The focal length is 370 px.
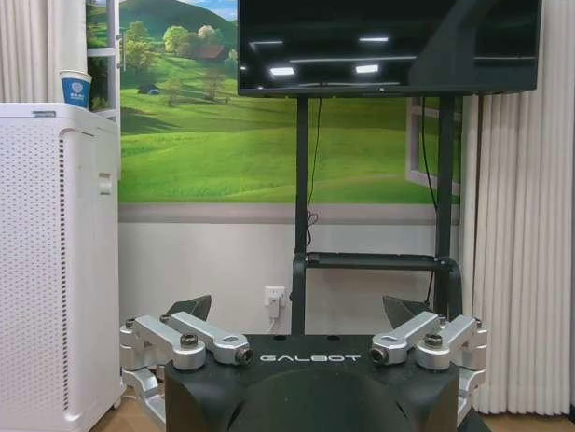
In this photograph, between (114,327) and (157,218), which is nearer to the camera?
(114,327)

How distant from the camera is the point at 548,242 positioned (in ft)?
4.262

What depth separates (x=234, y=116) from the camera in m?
1.470

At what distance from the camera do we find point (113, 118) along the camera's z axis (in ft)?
4.862

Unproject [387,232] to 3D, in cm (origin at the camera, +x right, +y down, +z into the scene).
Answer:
(39.8, 6.7, 147.2)

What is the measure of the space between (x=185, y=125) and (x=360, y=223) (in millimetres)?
810

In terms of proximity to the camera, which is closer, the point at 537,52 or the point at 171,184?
the point at 537,52

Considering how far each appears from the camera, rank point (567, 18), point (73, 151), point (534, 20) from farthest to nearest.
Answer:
point (567, 18), point (534, 20), point (73, 151)

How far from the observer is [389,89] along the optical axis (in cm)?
119.4

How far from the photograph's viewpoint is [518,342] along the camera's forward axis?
131.8cm

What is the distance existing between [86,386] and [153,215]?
2.203 feet

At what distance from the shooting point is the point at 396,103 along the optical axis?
1.442 meters

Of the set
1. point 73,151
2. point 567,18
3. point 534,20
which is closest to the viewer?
point 73,151

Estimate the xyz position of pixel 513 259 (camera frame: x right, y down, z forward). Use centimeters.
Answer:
(80.8, 15.7, 131.6)

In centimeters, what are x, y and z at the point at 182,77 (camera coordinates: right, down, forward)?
(-42.8, -56.0, 147.0)

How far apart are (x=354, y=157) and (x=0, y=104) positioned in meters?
1.170

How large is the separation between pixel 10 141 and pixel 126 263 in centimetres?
66.6

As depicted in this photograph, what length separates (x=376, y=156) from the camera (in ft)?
4.778

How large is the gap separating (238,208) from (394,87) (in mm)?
736

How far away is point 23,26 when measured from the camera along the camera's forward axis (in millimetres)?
1340

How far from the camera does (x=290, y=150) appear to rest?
1.469m

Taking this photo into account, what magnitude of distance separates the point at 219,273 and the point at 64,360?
624 mm
